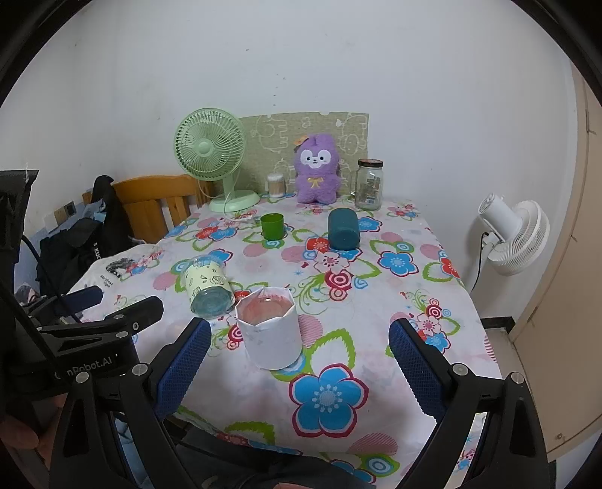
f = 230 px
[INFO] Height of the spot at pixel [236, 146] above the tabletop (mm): 197
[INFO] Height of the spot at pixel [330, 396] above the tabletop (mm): 0
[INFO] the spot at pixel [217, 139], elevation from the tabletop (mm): 226
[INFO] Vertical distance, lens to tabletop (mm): 245
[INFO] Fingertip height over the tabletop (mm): 144
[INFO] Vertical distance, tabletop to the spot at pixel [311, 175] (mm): 89
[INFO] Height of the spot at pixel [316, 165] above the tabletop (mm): 117
